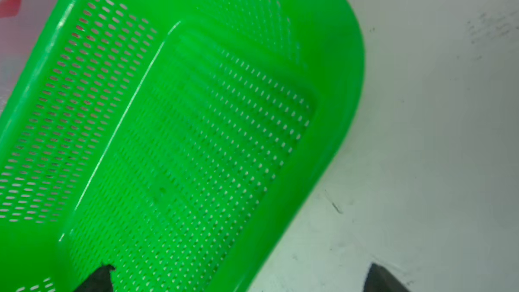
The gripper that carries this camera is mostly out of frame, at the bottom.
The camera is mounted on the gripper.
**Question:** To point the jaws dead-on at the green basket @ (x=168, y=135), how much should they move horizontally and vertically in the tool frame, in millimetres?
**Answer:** Move 66 millimetres left and 56 millimetres down.

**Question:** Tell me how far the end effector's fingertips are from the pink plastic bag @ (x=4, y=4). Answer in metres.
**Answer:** It's 0.381 metres.

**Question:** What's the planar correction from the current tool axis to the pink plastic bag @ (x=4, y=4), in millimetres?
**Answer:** Move 257 millimetres left and 45 millimetres up.

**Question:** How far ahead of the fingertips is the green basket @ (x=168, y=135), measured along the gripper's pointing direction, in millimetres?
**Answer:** Approximately 181 millimetres.

